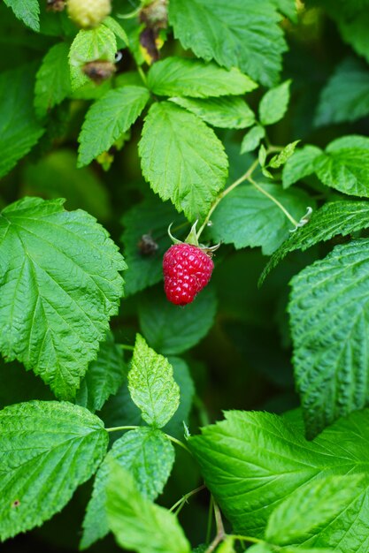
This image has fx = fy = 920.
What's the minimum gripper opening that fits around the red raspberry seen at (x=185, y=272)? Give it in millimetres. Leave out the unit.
17
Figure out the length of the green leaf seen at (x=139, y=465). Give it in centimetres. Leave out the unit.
4.7
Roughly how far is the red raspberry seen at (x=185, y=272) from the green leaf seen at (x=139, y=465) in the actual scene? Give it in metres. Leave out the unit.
0.073
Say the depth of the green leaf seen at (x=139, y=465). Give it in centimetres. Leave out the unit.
30.3
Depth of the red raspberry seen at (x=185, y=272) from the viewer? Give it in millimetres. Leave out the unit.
336
